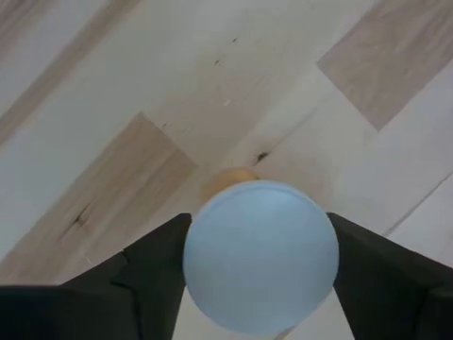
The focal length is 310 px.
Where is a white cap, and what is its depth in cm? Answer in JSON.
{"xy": [260, 259], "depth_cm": 8.4}
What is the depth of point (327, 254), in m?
0.085
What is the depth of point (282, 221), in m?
0.084
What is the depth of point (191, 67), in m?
0.142
